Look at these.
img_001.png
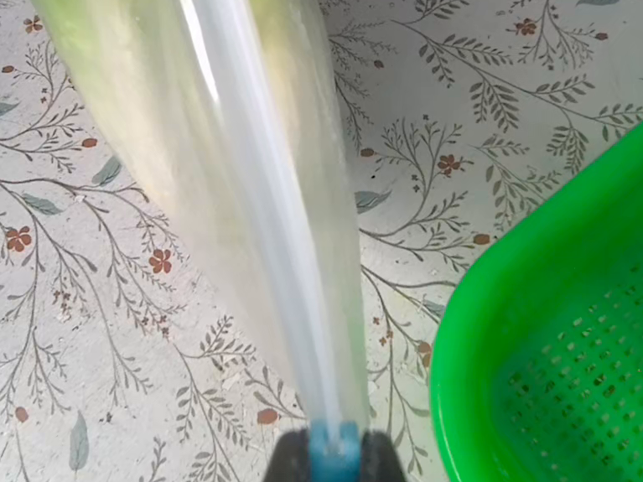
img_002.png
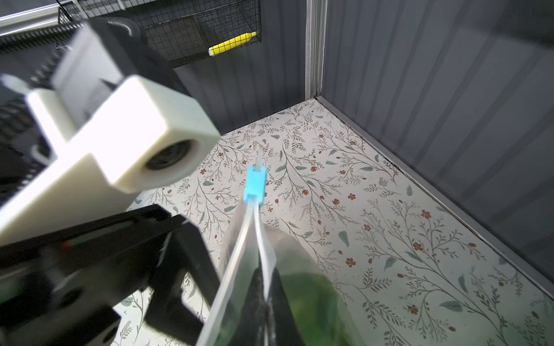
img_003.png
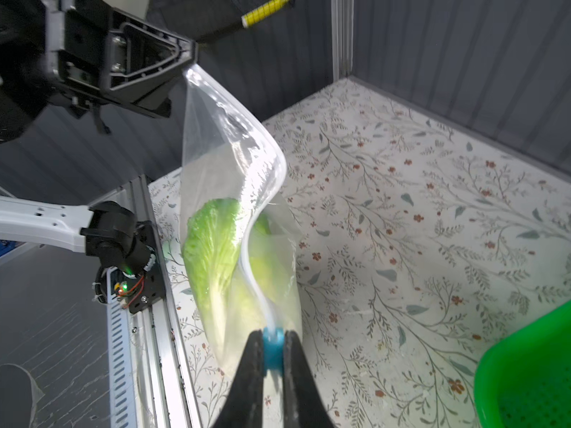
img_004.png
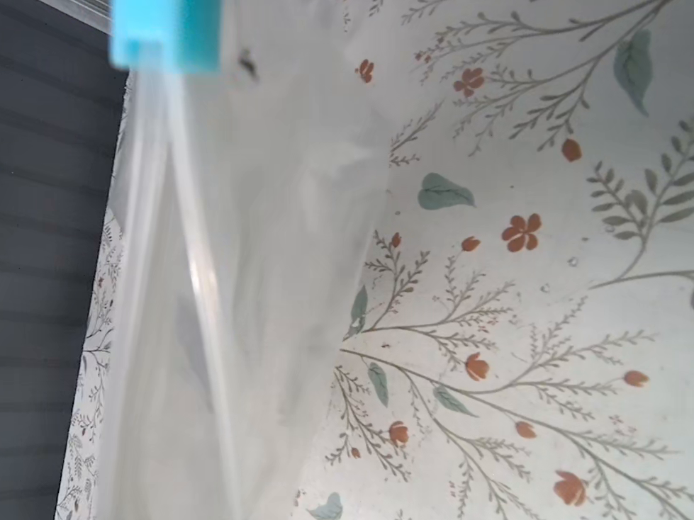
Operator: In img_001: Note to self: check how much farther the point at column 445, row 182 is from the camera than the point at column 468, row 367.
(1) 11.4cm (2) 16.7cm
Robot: 1
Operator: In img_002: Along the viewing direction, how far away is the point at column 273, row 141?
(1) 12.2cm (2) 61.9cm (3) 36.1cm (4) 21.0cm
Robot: 2
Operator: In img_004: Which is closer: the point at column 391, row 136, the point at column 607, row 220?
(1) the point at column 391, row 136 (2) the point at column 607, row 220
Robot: 2
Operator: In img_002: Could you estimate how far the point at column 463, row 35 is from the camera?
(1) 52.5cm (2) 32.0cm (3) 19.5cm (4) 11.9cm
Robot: 2
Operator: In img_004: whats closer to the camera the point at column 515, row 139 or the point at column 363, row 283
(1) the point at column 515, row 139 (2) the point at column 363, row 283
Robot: 1
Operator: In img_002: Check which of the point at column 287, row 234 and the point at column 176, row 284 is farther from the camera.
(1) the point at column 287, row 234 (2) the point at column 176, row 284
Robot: 1
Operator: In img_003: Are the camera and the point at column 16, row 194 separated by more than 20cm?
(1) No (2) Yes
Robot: 2
